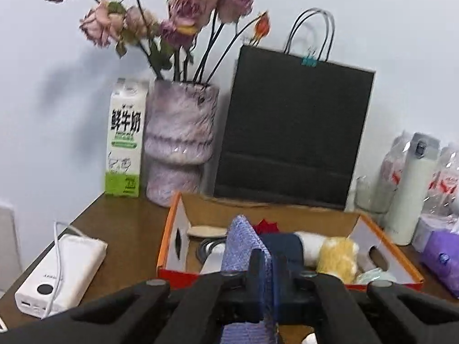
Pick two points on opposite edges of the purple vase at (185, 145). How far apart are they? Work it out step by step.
Actual span ≈ 13.0 cm
Opposite edges: (144, 141), (212, 148)
Span in the image = √((212 − 144)² + (148 − 141)²) = 68 px
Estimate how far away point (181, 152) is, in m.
0.59
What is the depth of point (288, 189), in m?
0.64
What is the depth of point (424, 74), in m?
0.69
